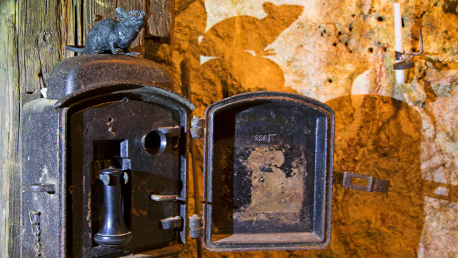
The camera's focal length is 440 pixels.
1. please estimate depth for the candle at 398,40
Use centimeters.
Approx. 113.3 centimeters
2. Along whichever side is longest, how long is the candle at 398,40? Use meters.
Approx. 0.207 meters
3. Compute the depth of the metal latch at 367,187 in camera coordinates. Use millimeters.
Approx. 1019 millimeters
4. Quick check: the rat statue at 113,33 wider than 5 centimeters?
Yes
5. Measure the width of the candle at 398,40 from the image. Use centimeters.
Approx. 2.0 centimeters
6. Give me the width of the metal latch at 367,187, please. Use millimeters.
Approx. 35 millimeters
